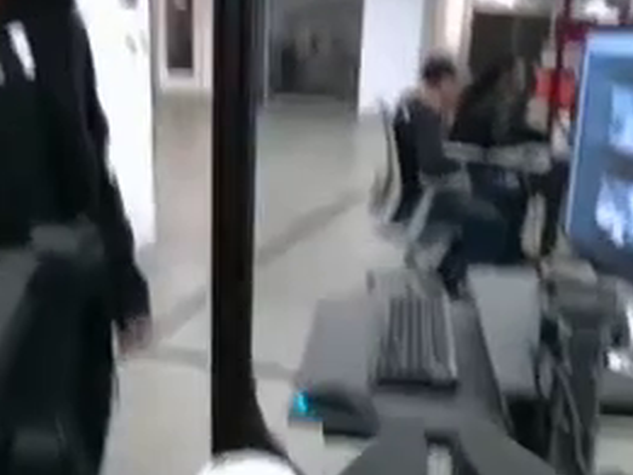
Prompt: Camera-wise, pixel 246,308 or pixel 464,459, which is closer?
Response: Pixel 464,459 is nearer the lens.

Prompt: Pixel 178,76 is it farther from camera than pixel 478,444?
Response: Yes.

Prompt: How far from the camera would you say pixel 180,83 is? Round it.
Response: Pixel 180,83 sits about 559 centimetres away.

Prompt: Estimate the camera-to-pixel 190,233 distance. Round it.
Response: Its depth is about 493 centimetres.

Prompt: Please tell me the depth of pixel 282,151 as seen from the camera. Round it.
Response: 541 centimetres or so.

